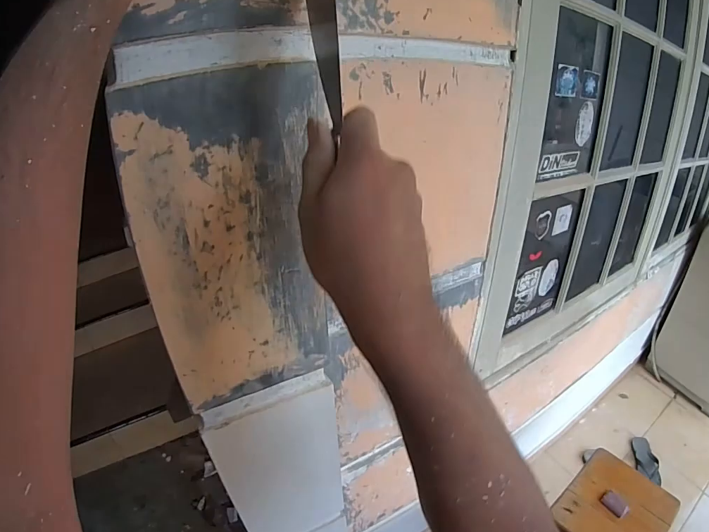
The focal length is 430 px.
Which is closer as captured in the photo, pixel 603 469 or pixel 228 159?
pixel 228 159

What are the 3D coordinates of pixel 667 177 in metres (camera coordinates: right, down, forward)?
(0.912, -0.287, 1.014)

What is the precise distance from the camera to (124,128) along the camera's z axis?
25.4 cm

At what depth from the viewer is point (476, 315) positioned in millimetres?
720

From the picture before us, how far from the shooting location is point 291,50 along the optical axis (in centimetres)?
29.7

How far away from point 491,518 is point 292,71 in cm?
35.0

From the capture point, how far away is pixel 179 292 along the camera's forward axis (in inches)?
12.98

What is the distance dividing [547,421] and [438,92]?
1268 mm

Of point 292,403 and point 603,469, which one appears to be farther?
point 603,469

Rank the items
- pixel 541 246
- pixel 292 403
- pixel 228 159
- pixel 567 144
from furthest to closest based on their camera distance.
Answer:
pixel 541 246 > pixel 567 144 > pixel 292 403 > pixel 228 159

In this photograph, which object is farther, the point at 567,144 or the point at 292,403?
the point at 567,144

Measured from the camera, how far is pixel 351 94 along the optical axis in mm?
407

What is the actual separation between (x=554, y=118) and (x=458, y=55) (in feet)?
0.826

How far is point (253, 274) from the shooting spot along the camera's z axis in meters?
0.362

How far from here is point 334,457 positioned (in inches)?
21.48

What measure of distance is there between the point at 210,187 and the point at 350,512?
0.771m

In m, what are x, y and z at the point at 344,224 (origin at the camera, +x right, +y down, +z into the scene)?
(-0.006, -0.023, 0.234)

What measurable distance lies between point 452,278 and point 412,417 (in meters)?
0.416

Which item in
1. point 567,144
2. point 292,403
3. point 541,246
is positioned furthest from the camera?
point 541,246

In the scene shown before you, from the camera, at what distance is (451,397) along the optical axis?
23.7cm

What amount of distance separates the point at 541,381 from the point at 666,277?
0.943 m

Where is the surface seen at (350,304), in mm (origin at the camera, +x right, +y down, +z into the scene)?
(-2, 21, 239)

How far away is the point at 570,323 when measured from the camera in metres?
1.019
